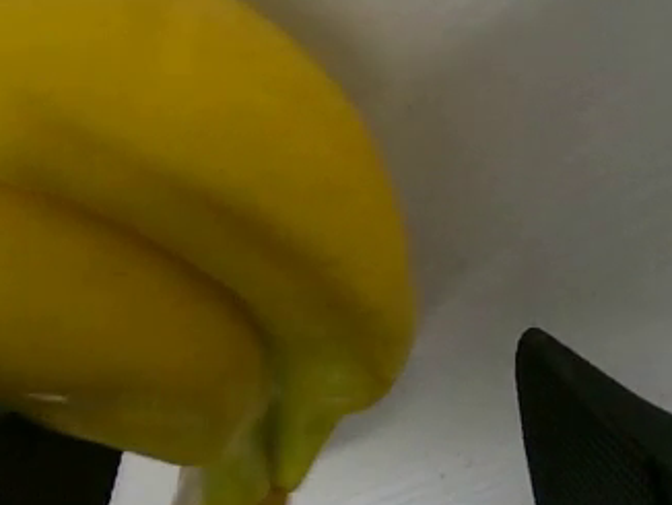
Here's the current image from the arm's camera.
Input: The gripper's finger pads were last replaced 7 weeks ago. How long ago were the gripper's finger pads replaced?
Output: 7 weeks ago
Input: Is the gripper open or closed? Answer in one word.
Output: Open
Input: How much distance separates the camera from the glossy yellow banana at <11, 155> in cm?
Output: roughly 8.4 cm
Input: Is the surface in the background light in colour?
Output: Yes, the surface is a pale whitish grey.
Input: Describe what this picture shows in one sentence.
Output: A close view of yellow bananas joined at a greenish stem on a pale surface, with dark gripper fingers at the bottom edge.
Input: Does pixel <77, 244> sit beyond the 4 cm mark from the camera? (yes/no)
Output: yes
